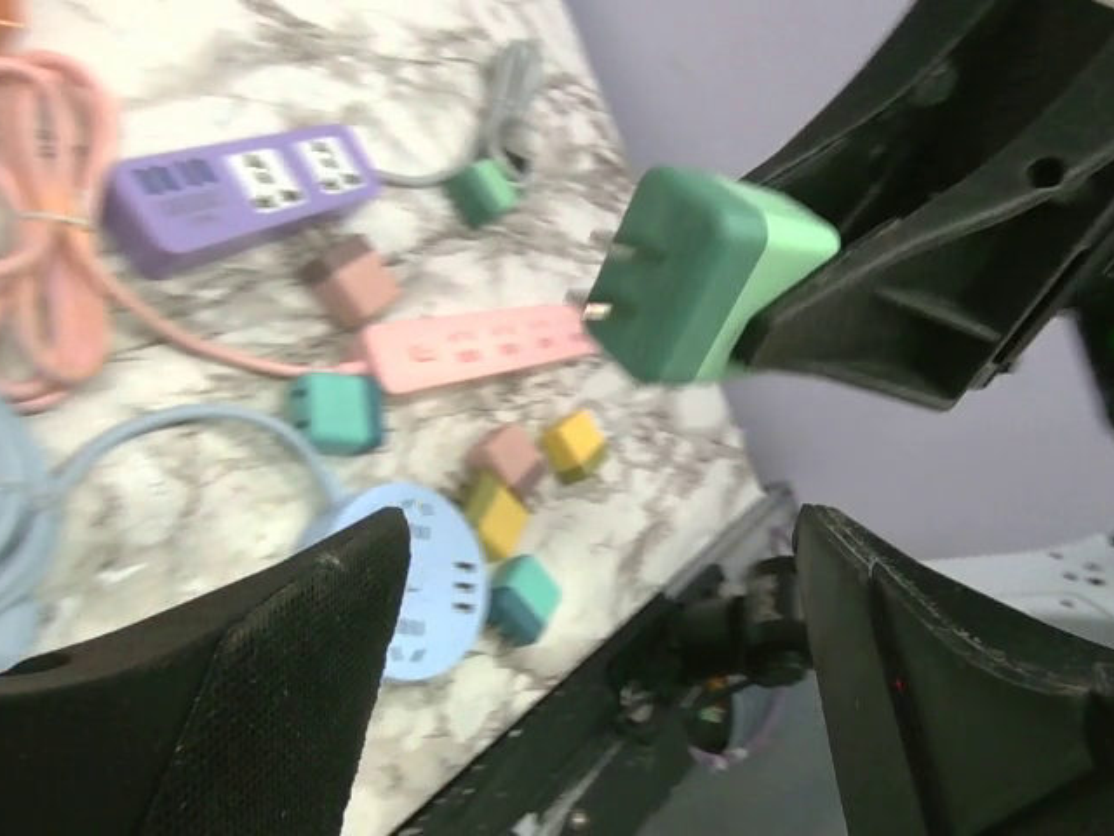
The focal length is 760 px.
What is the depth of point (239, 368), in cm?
39.9
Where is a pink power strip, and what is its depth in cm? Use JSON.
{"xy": [434, 352], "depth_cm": 47.6}
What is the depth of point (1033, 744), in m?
0.06
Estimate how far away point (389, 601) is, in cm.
13.5
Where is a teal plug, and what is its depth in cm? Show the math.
Location: (721, 242)
Edge pixels: (627, 208), (751, 318)
Span in pixels = sqrt((751 - 627)^2 + (318 - 208)^2) = 166 px
True span ≈ 3.4 cm
Distance = focal length * true span / span in pixels = 760 * 3.4 / 166 = 15.6 cm
